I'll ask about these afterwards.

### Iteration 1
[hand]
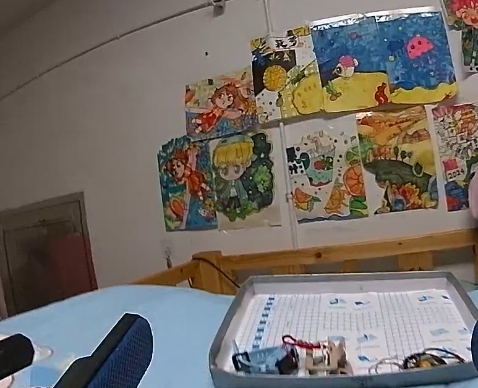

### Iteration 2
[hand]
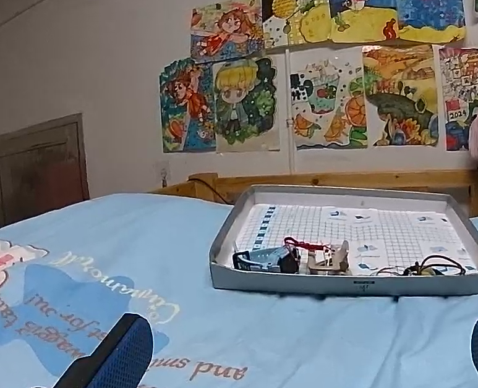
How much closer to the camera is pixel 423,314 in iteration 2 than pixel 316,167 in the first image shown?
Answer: 1.00 meters
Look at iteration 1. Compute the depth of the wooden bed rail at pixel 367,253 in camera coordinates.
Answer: 1.23 meters
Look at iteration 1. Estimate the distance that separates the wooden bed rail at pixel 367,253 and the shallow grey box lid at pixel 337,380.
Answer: 0.91 meters
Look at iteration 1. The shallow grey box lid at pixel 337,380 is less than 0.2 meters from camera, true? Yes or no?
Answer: no
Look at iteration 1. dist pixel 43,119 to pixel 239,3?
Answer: 1.23 meters
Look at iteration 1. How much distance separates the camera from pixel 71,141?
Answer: 1.80 meters
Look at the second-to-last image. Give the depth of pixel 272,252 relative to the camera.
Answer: 1.39 meters
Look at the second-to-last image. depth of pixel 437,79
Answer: 1.17 meters
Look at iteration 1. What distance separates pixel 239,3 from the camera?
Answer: 1.46 meters
